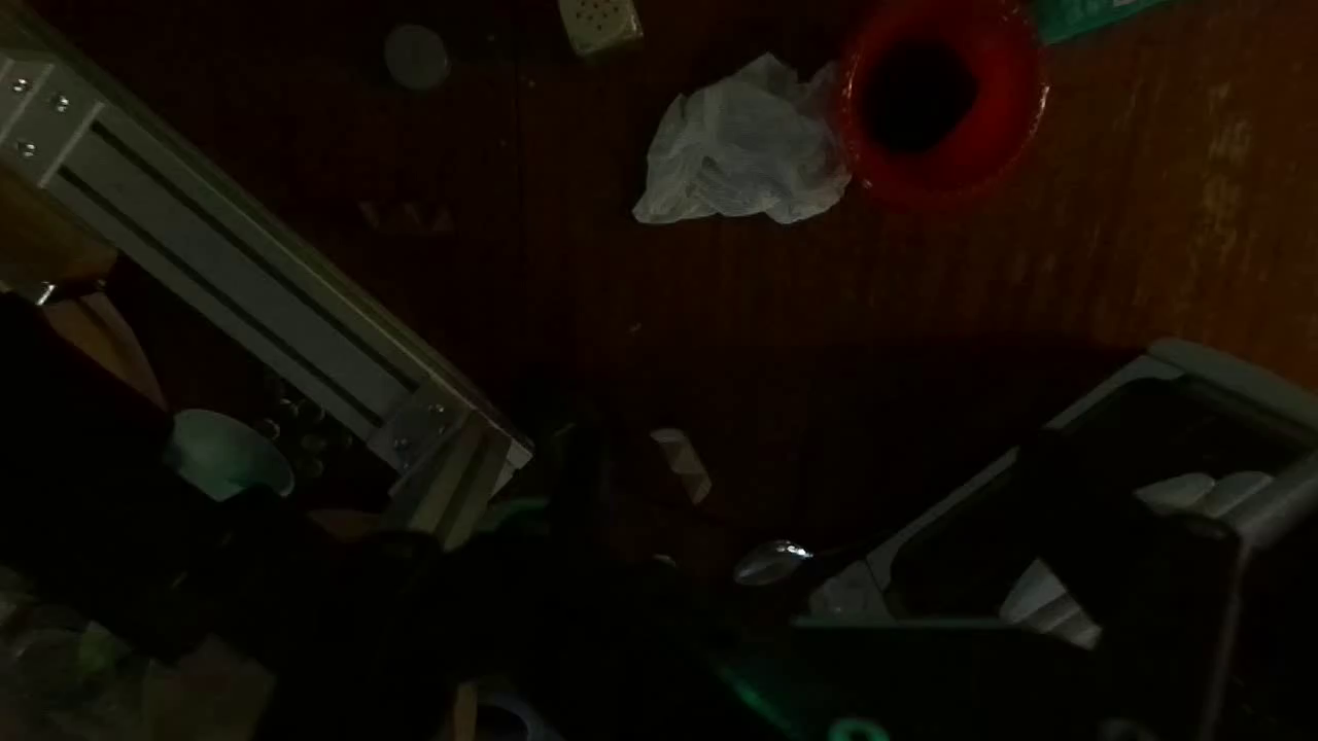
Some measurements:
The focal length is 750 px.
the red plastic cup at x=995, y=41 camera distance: 53 centimeters
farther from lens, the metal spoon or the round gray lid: the metal spoon
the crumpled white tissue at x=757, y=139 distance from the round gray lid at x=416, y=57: 25 centimeters
